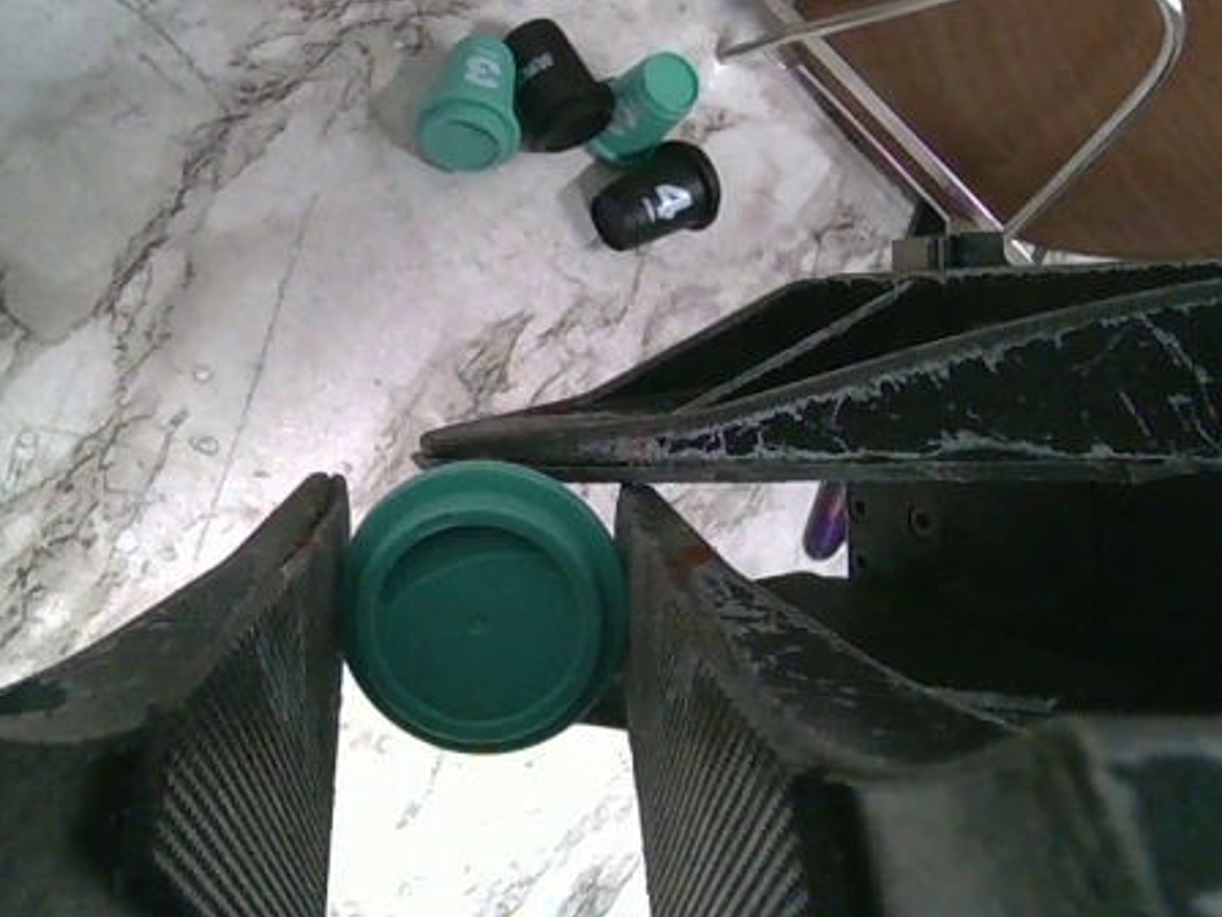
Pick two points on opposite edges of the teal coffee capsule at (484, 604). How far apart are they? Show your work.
Physical size ≈ 3.6 cm
Opposite edges: (484, 462), (484, 751)
Size in pixels = 751 - 462 = 289 px
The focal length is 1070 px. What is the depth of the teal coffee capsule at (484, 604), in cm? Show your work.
Depth = focal length * physical size / size in pixels = 1070 * 3.6 / 289 = 13.3 cm
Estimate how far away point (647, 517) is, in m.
0.125
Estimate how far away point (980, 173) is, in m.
0.457
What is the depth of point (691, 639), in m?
0.089
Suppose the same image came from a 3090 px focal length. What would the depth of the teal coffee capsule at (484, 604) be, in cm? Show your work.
Depth = focal length * physical size / size in pixels = 3090 * 3.6 / 289 = 38.5 cm
